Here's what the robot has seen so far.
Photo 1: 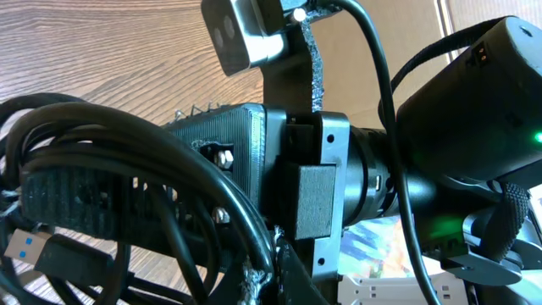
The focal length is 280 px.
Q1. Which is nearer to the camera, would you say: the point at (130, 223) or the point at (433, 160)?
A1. The point at (130, 223)

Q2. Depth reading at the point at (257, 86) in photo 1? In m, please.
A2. 0.707m

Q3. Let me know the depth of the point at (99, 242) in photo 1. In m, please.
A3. 0.335m

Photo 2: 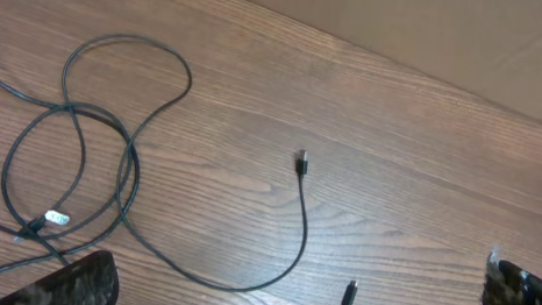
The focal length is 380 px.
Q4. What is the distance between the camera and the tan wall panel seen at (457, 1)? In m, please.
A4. 0.444m

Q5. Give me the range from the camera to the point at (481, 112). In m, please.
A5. 0.577m

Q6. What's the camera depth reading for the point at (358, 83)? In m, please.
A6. 0.555m

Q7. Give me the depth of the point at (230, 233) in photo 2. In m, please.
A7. 0.460m

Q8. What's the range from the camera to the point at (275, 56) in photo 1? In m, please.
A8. 0.125m

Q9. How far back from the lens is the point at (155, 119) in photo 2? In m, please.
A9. 0.487m

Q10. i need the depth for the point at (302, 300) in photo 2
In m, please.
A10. 0.449m

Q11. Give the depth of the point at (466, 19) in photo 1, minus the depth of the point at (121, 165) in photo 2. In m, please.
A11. 0.237m

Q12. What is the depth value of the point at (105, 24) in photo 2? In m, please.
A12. 0.516m

